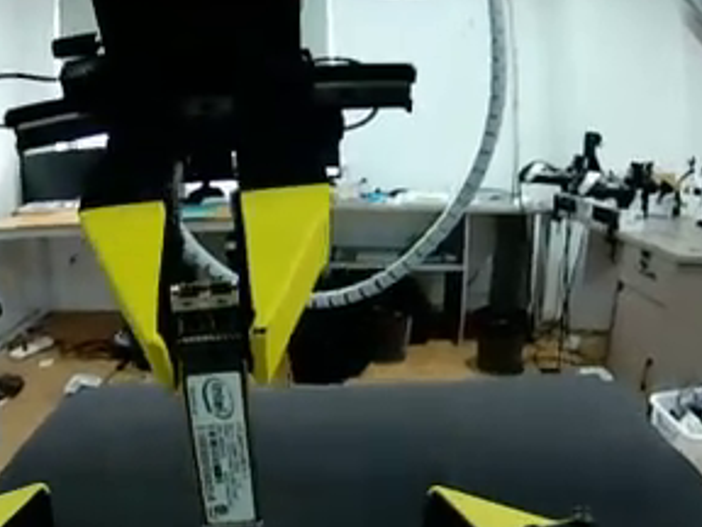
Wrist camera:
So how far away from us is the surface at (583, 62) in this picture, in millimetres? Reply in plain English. The depth of the surface at (583, 62) is 2676 millimetres.
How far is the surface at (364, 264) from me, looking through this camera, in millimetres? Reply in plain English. In camera coordinates, the surface at (364, 264) has a depth of 2579 millimetres.
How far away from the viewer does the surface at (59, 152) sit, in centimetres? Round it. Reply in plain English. The surface at (59, 152) appears at a camera distance of 272 centimetres.
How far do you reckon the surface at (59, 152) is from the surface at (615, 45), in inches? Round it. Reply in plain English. In the real scene, the surface at (59, 152) and the surface at (615, 45) are separated by 137 inches, point to point.
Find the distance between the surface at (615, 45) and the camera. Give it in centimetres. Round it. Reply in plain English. Seen from the camera, the surface at (615, 45) lies at a depth of 264 centimetres.
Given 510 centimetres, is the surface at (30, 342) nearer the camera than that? Yes
